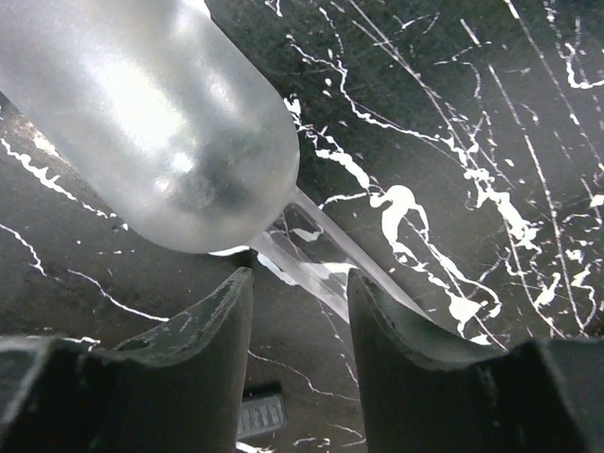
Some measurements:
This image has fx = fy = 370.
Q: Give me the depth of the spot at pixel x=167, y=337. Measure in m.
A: ~0.080 meters
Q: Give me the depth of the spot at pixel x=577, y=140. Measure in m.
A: ~0.155 meters
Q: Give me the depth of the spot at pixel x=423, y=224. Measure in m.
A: ~0.161 meters
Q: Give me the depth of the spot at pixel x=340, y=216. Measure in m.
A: ~0.152 meters
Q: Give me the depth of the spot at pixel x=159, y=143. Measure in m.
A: ~0.094 meters
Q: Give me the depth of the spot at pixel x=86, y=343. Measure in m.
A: ~0.159 meters
